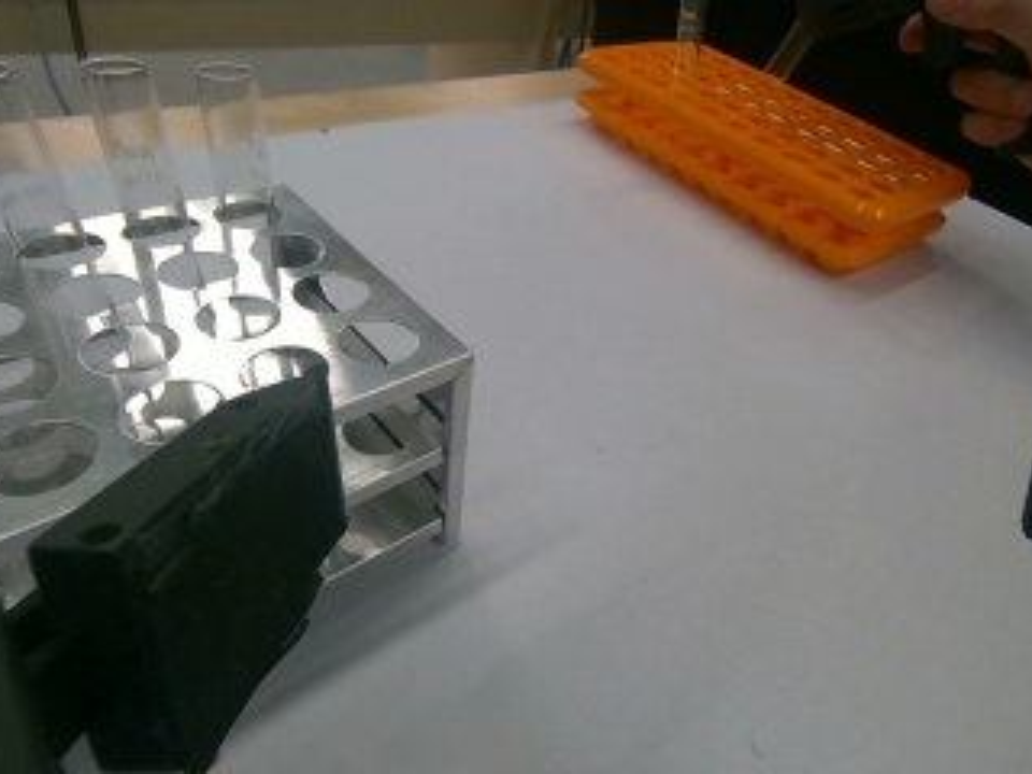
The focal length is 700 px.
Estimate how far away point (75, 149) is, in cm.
38.2
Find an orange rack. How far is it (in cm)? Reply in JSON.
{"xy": [823, 182], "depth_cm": 37.8}
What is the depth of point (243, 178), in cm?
19.9
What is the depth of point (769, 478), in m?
0.265
